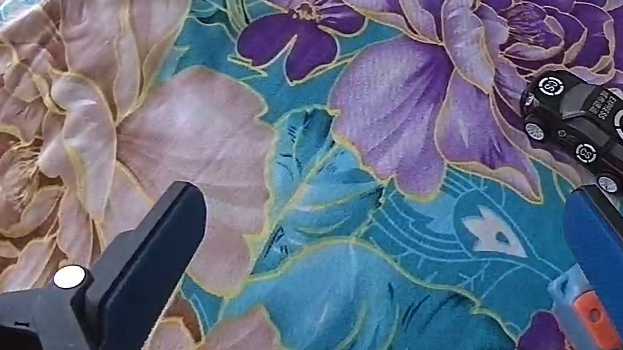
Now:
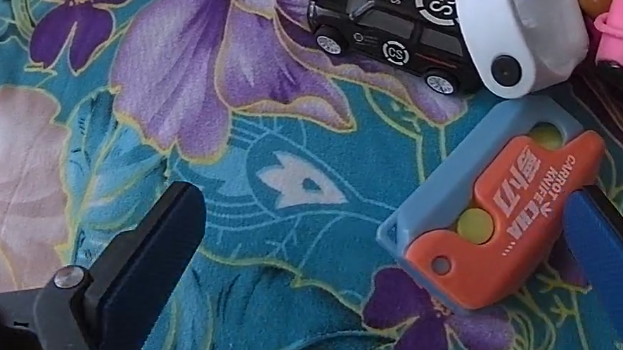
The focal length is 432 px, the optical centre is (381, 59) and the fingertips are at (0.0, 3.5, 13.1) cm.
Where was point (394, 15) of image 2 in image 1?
[597, 127]
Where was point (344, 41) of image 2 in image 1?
[548, 132]
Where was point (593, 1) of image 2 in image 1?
out of view
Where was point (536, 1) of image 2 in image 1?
out of view
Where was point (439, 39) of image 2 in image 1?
out of view
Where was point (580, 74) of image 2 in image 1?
out of view
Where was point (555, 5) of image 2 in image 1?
out of view
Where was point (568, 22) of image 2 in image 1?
out of view
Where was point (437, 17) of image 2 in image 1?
out of view
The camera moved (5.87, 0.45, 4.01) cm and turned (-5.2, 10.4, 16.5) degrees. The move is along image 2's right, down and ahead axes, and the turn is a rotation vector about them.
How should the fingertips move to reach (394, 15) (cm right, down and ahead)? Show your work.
Same point in image 1: (597, 127)
Lens distortion: too large to triangulate
Depth by eye ≈ 14.0 cm
Right of the camera = (x - centre x) · depth / focal length = (394 - 381) · 14.0 / 432 = 0.4 cm
Down from the camera = (y - centre y) · depth / focal length = (15 - 59) · 14.0 / 432 = -1.4 cm
Offset = (right, down, depth) - fingertips = (0.4, -1.4, 14.0) - (0.0, 3.5, 13.1) = (0.4, -4.9, 0.9) cm
If I closed now, would that point be between the fingertips? no
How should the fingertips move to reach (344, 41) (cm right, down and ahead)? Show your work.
Same point in image 1: (548, 132)
Lens distortion: too large to triangulate
Depth by eye ≈ 15.5 cm
Right of the camera = (x - centre x) · depth / focal length = (344 - 381) · 15.5 / 432 = -1.3 cm
Down from the camera = (y - centre y) · depth / focal length = (41 - 59) · 15.5 / 432 = -0.6 cm
Offset = (right, down, depth) - fingertips = (-1.3, -0.6, 15.5) - (0.0, 3.5, 13.1) = (-1.3, -4.1, 2.4) cm
If I closed now, would that point be between the fingertips? no
